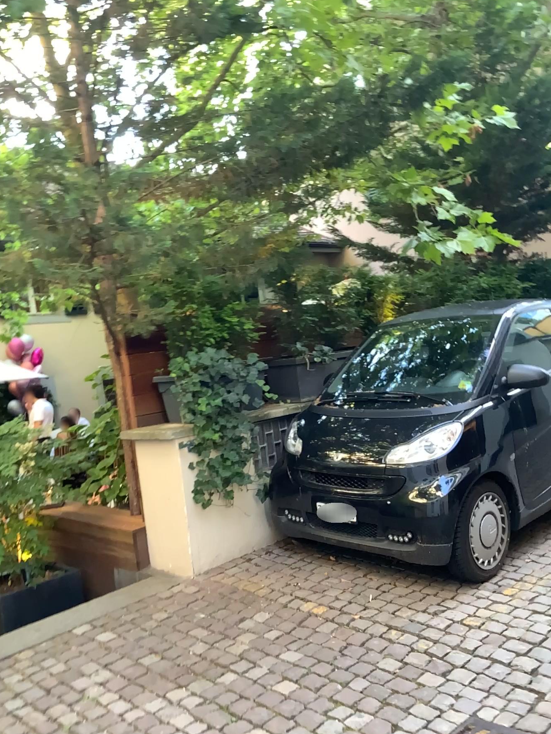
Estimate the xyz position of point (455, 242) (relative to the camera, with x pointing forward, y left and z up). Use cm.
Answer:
(456, -123, 85)

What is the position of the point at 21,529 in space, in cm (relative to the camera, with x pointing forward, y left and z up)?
(454, 173, -111)

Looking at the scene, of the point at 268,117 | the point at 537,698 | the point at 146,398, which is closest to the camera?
the point at 537,698

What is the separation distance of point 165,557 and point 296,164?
2704 mm

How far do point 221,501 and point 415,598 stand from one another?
141 cm

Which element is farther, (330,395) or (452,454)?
(330,395)

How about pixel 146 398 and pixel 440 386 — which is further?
pixel 146 398

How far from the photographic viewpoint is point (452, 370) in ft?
14.0

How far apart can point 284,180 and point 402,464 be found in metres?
2.02

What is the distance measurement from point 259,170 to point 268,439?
6.06 ft

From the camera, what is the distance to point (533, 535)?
4181mm

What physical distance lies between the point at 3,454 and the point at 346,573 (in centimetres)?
240

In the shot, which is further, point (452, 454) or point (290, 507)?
point (290, 507)

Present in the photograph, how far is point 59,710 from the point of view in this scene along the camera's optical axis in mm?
2755

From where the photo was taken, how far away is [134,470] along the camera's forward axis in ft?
15.1

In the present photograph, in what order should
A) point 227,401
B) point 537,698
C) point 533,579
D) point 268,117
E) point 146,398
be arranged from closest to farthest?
point 537,698
point 533,579
point 268,117
point 227,401
point 146,398

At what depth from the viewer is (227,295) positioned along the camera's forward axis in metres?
4.68

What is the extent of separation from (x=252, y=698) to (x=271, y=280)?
2863 mm

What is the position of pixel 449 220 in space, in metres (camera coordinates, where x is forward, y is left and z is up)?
(4.65, -1.21, 1.02)

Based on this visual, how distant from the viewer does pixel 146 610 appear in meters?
3.70

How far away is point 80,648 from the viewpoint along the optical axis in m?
3.33

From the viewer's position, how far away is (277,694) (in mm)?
2731

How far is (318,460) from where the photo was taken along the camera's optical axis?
401 centimetres
